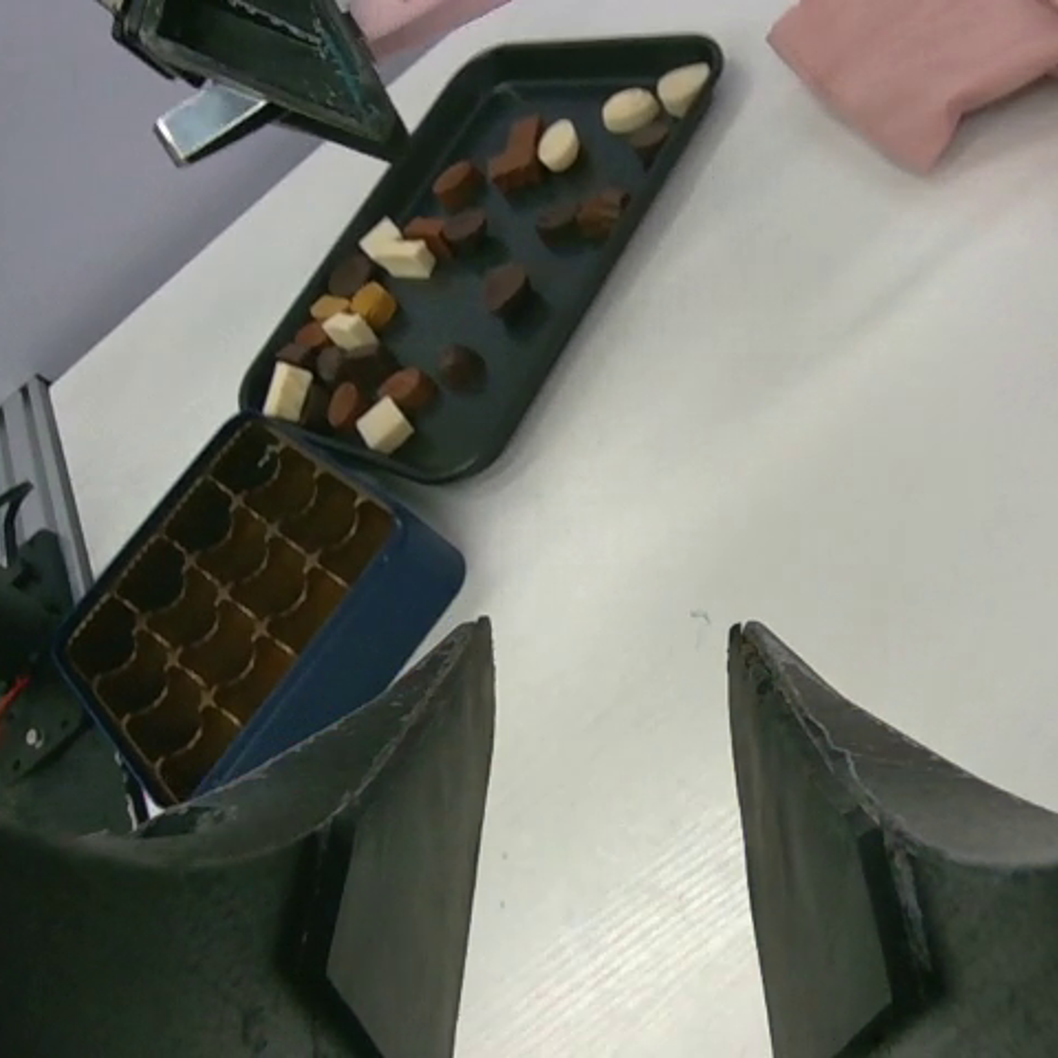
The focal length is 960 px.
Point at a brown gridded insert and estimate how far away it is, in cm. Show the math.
Position in the image: (256, 552)
Edges: (117, 728), (321, 468)
Apparent span = √((321 - 117)² + (728 - 468)²) = 330 px
True span ≈ 17.3 cm
Distance from the camera = focal length × true span / apparent span = 960 × 17.3 / 330 = 50.3 cm
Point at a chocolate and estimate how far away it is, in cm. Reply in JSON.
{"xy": [457, 186], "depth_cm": 66.2}
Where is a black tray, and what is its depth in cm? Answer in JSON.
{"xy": [556, 78], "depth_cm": 69.2}
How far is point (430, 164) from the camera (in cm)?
70.5
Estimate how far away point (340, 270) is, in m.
0.66
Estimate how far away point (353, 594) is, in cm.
45.5
